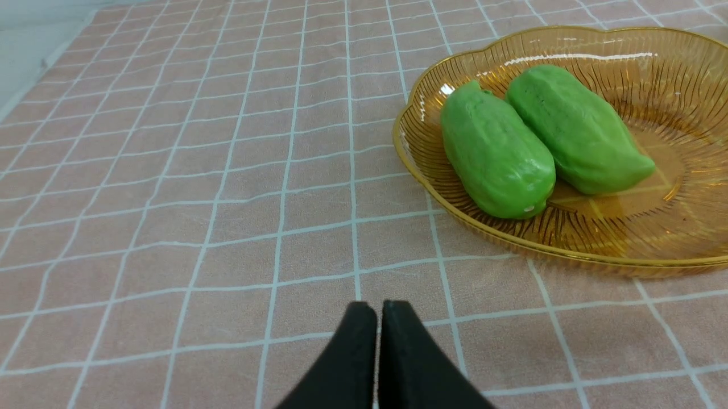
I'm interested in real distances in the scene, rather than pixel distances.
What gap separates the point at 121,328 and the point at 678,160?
0.35m

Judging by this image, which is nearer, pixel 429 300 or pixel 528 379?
pixel 528 379

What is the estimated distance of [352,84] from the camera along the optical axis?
1.503ft

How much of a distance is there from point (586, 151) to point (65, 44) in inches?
23.43

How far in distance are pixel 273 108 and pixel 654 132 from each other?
11.58 inches

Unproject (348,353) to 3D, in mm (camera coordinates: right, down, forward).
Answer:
(-3, 25, 90)

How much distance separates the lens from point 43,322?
294 mm

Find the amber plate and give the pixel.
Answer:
(569,250)

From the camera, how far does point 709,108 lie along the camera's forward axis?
350 millimetres

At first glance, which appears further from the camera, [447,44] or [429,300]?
[447,44]

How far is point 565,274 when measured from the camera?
279 millimetres

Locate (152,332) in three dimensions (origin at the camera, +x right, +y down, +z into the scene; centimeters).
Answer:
(-11.6, 6.6, 28.0)

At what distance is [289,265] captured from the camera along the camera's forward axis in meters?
0.30

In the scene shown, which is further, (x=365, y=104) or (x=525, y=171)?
(x=365, y=104)

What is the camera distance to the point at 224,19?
610 mm

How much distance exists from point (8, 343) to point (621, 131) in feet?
1.18

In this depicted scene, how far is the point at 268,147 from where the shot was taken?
40.0 centimetres

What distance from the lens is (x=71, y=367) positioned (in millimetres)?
269
